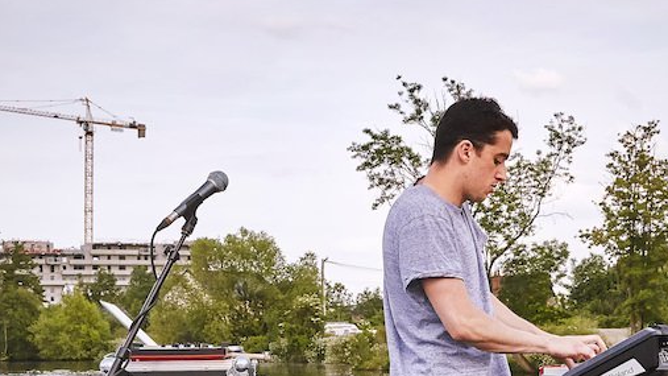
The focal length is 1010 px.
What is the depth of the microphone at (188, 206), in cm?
243.9
